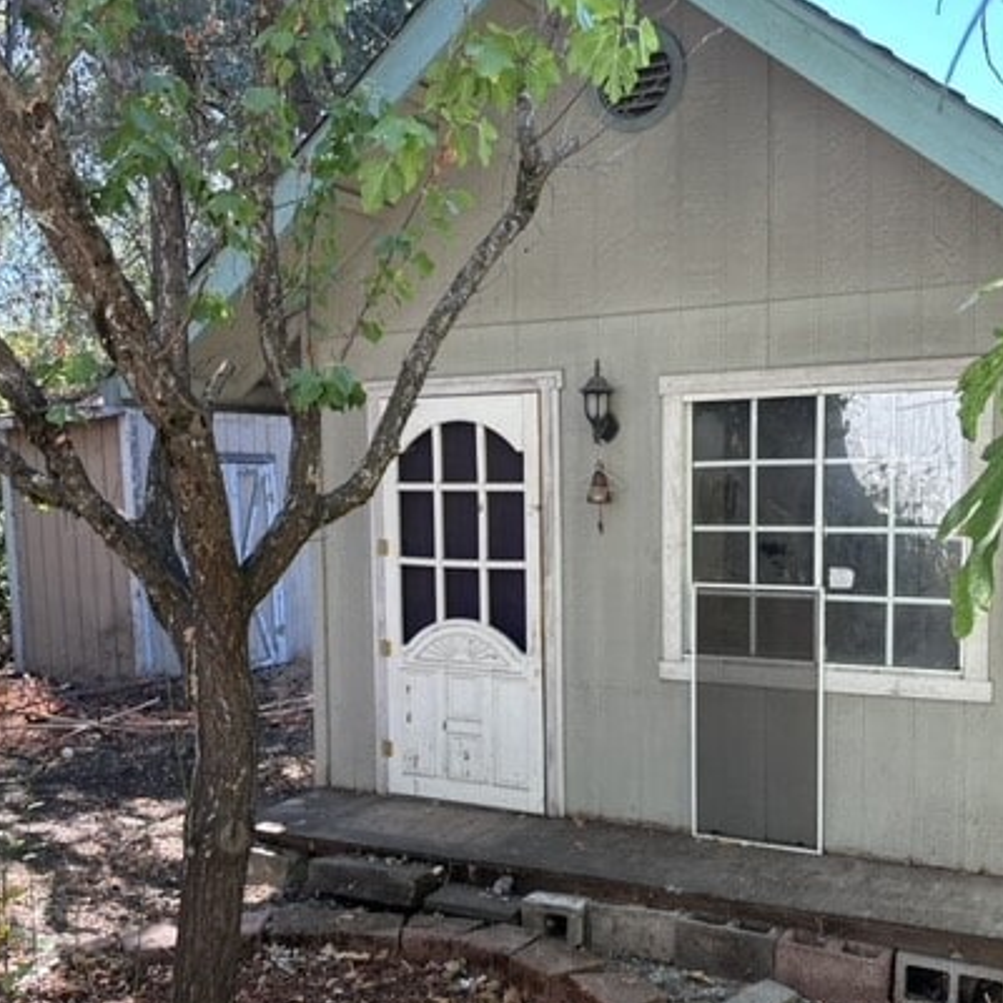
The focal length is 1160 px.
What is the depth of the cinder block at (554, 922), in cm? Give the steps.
Endpoints: (519, 920), (587, 920)
Actual span ≈ 28.2 cm
Apparent span = 587 - 519 = 68 px
Depth = focal length × actual span / apparent span = 1160 × 28.2 / 68 = 481.1 cm
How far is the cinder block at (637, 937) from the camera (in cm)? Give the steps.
Endpoints: (587, 926), (676, 938)
Actual span ≈ 36.9 cm
Apparent span = √((676 - 587)² + (938 - 926)²) = 90 px
Depth = focal length × actual span / apparent span = 1160 × 36.9 / 90 = 475.6 cm
